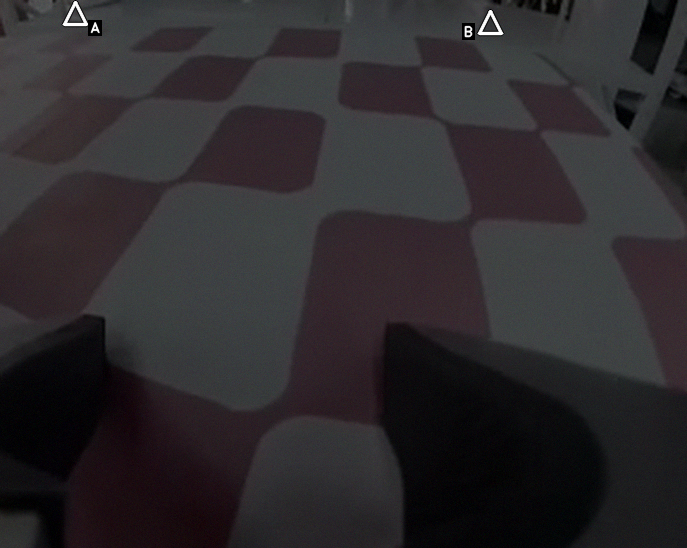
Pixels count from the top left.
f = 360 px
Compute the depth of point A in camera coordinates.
About 27.4 in.
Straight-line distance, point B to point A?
I get 53.3 in.
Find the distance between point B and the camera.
Close to 37.3 in.
